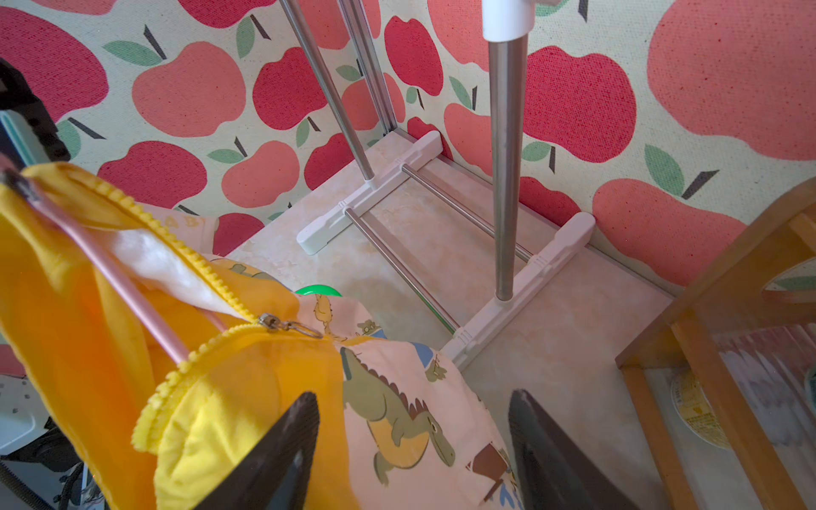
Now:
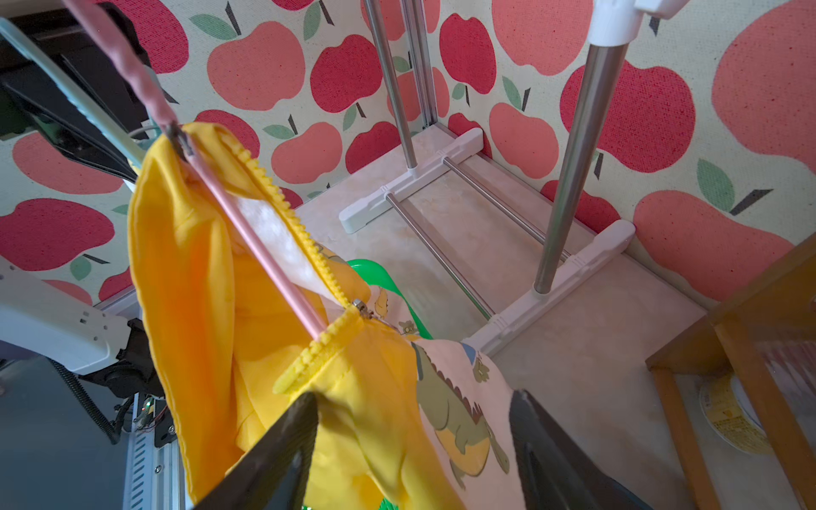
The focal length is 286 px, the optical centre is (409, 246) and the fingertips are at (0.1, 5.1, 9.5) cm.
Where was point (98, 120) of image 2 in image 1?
out of view
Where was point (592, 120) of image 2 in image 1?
[510, 121]
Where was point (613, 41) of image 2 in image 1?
[508, 35]
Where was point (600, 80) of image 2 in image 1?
[508, 76]
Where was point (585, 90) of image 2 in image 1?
[495, 90]
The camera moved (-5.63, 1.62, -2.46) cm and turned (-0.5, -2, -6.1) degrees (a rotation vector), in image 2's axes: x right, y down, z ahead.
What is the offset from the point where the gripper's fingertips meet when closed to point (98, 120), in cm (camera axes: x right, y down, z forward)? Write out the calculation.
Match in image 1: out of view, so can't triangulate
Depth by eye ≈ 14.2 cm
Right of the camera ≈ -15.6 cm
Down from the camera ≈ -5.8 cm
From the fingertips = (right, down, depth) - fingertips = (-15.6, -5.8, 14.2) - (0.1, 5.1, 9.5) = (-15.7, -10.9, 4.7) cm
Between the fingers? no
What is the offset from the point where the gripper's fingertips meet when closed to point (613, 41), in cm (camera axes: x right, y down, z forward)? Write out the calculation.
Match in image 1: (508, 35)
Lens distortion: small
With the camera's turn undone = (508, 35) rotated by (0.5, 2, 6.1) degrees = (543, 41)
Shift in x = 543 - 613 = -70 px
Pixels from centre = 543 - 409 = 134 px
Depth = (focal length · move right - pixels from centre · move ahead) / shift = (286 · (-5.63) - 134 · (-2.46)) / (-70) = (-1610.18 - (-329.64)) / (-70) = -1280.54 / (-70) = 18.3 cm
Right of the camera ≈ 13.1 cm
Down from the camera ≈ -12.2 cm
From the fingertips = (right, down, depth) - fingertips = (13.1, -12.2, 18.3) - (0.1, 5.1, 9.5) = (13.0, -17.3, 8.8) cm
Between the fingers? no
